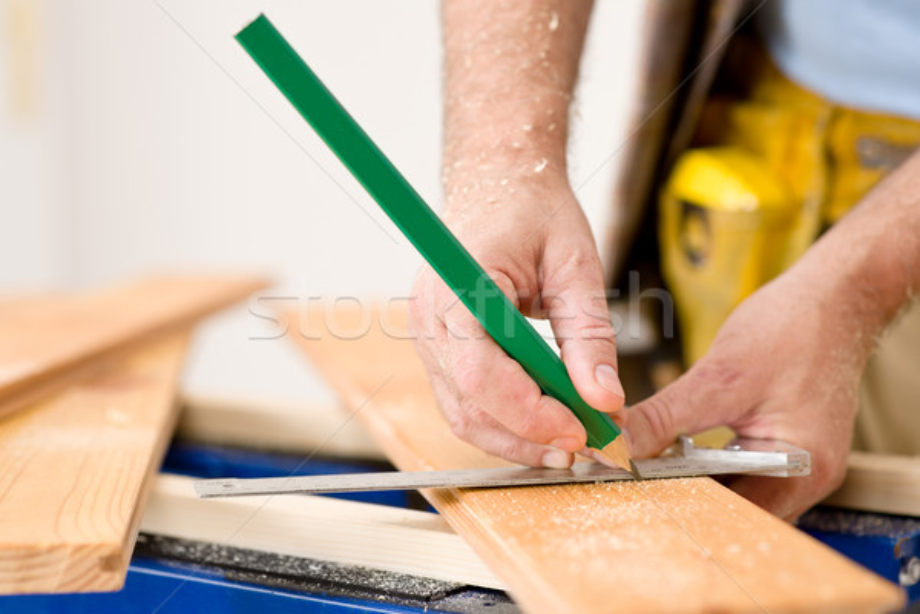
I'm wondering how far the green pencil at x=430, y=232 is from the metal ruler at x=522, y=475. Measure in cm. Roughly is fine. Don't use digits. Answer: Eleven centimetres
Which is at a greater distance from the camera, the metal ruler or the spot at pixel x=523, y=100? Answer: The spot at pixel x=523, y=100
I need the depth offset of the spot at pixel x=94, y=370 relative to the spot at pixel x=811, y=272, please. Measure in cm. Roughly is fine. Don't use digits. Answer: Thirteen centimetres
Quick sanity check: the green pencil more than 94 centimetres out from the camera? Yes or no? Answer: No
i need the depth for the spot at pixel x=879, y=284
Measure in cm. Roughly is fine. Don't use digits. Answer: Sixty-eight centimetres
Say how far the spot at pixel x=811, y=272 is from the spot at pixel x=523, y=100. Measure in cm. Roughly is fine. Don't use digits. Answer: Sixteen centimetres
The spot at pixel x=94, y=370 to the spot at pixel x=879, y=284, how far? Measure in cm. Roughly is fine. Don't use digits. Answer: Forty-one centimetres
